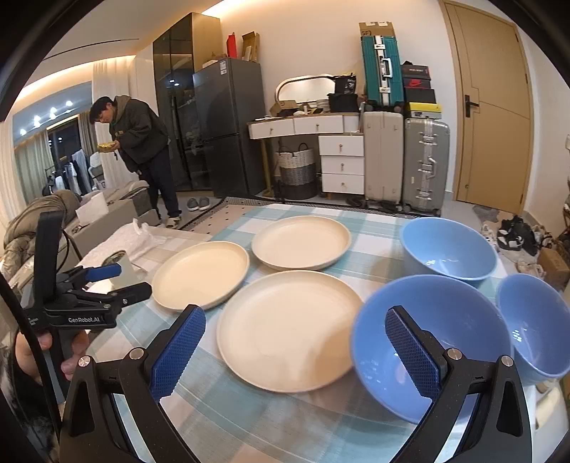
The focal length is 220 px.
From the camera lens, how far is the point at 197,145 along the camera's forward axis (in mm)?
2371

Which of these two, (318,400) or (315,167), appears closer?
(318,400)

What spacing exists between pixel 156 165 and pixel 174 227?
0.646 m

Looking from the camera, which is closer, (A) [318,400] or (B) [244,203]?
(A) [318,400]

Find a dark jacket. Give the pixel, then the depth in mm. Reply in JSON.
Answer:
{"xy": [143, 142], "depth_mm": 1482}

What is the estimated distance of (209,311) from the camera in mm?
337

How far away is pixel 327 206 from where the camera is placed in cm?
192.9

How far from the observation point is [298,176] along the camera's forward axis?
6.639ft

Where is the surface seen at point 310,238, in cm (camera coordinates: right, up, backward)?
(3.3, 1.7, -50.2)

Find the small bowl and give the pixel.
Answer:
(534, 331)

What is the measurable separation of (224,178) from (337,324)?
7.840 feet

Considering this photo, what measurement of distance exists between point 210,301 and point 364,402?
0.273 m

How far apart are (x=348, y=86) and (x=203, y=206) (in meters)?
1.904

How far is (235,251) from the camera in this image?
46.1 cm

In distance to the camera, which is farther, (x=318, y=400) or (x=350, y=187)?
(x=350, y=187)

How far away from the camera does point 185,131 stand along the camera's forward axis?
91.02 inches

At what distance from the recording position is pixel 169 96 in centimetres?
207.9

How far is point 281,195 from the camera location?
223.1 cm

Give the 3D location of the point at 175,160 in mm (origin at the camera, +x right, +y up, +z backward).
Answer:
(-1744, 1239, -2636)
